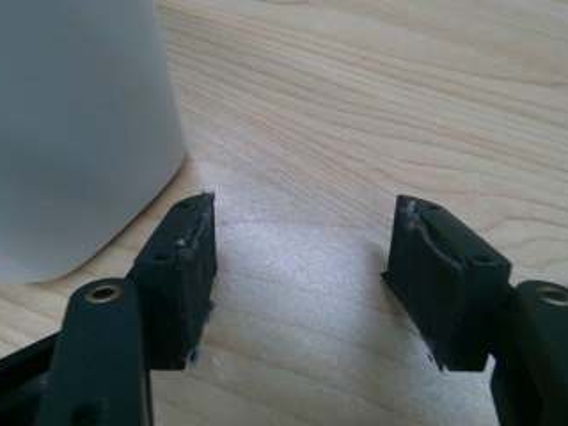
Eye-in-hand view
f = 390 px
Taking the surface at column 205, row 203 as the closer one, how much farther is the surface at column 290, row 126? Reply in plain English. Something like 1.8 inches.
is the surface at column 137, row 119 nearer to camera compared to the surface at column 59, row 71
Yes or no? no
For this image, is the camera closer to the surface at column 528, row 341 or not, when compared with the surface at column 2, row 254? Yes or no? yes
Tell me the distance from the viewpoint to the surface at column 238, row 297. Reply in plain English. It's about 4.1 inches away.
